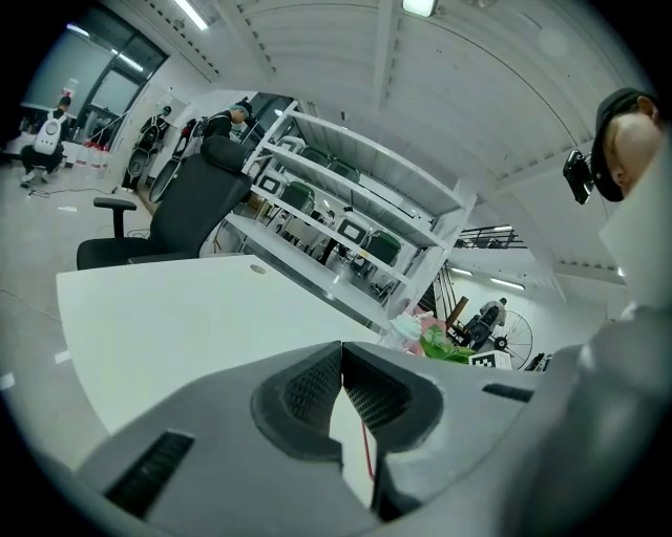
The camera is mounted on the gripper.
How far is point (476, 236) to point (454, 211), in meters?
About 4.826 meters

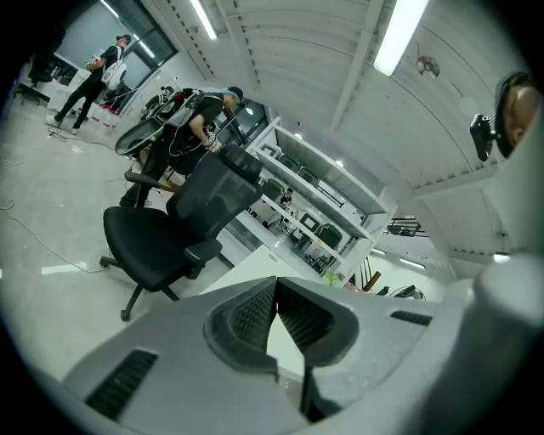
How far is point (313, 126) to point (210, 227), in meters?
About 2.554 meters

